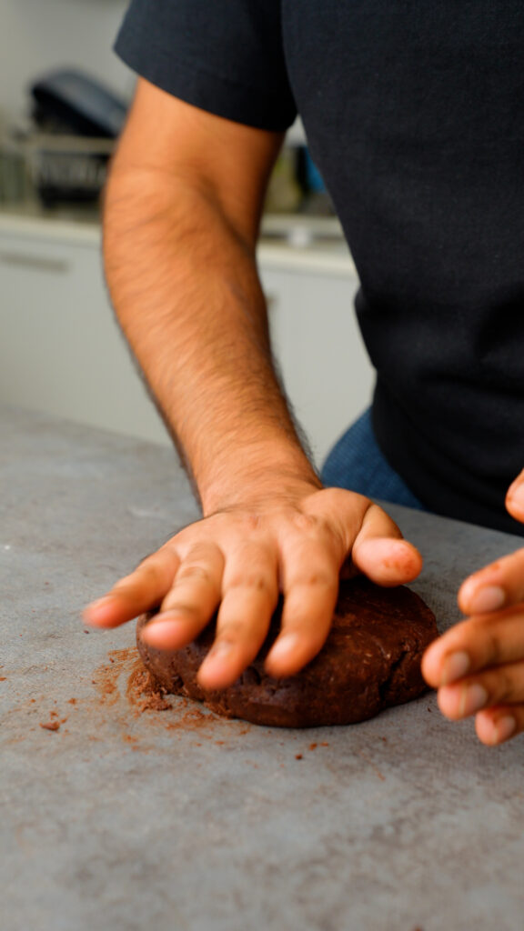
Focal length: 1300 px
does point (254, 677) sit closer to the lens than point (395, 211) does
yep
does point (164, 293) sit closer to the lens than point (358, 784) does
nope
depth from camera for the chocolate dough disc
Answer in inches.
approx. 29.2 in
